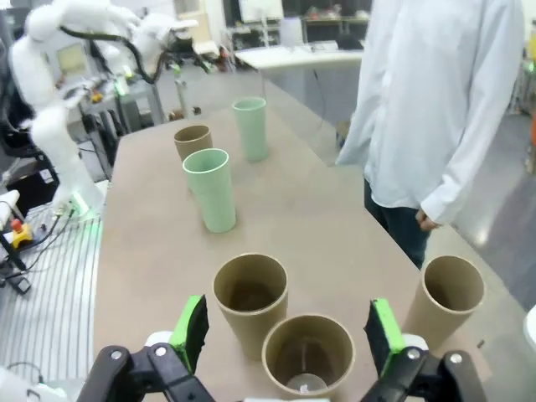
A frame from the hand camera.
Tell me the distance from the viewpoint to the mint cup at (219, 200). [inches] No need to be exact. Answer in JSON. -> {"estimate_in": 22}
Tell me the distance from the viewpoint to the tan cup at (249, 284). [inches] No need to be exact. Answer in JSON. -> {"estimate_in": 15}
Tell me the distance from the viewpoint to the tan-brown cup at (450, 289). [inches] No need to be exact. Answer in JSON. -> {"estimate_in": 13}
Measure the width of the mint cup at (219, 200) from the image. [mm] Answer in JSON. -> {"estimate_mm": 73}
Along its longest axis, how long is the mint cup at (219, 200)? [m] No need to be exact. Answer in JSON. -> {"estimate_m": 0.17}
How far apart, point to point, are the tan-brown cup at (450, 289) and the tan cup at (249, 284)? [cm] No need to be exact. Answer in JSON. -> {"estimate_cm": 27}
